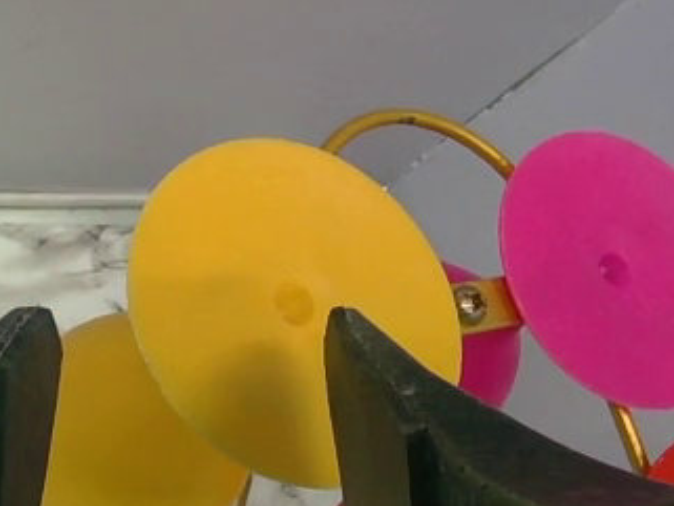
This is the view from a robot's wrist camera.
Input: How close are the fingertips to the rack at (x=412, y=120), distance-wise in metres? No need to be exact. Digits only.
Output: 0.10
